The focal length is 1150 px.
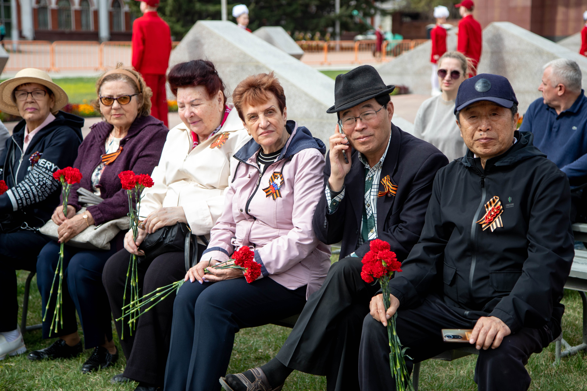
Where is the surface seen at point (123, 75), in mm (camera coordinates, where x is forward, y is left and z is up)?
(8516, 1253, 889)

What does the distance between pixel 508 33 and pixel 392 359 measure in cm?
2029

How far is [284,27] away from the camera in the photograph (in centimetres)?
7431

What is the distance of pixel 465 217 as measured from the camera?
17.5 ft

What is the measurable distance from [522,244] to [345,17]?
72175 mm

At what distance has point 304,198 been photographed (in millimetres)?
6422

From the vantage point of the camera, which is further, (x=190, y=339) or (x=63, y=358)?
(x=63, y=358)

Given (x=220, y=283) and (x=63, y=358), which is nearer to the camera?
(x=220, y=283)

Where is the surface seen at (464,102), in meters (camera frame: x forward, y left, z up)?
(5.37, -0.80, 0.43)

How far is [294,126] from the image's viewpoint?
22.9 ft

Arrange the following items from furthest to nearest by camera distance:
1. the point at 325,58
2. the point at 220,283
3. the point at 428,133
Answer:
1. the point at 325,58
2. the point at 428,133
3. the point at 220,283

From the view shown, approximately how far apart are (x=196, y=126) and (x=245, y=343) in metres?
1.68

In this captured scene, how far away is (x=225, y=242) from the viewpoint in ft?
22.8

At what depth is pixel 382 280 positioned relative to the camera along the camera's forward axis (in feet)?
15.7

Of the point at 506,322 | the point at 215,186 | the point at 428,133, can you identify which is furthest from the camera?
the point at 428,133

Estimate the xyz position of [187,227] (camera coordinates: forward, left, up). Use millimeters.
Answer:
(7301, 670, -203)

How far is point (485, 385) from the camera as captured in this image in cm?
470

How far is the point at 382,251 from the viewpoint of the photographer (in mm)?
4648

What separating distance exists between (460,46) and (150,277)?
17.7 meters

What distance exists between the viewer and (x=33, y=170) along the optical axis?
8.71 meters

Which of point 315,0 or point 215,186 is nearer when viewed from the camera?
point 215,186

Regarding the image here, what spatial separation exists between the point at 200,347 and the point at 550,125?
465cm

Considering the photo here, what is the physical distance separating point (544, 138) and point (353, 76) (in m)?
3.97
